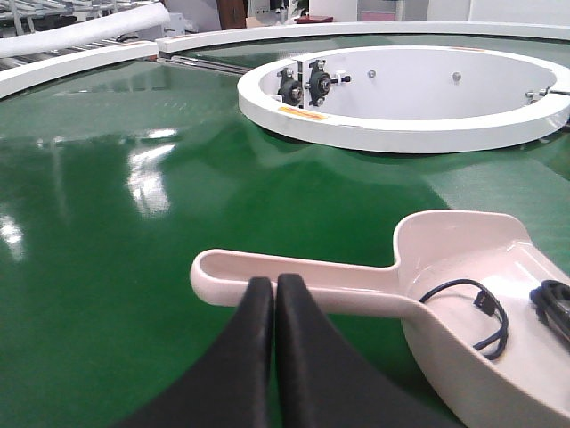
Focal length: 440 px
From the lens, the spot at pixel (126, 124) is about 29 inches away.
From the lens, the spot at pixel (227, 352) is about 3 inches away.
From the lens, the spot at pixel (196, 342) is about 12 inches away.
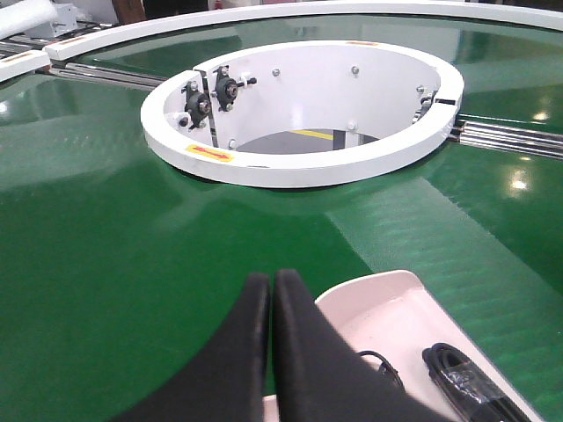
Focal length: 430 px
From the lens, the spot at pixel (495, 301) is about 17 inches away.
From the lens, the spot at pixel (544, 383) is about 14 inches away.
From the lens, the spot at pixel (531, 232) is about 20 inches away.
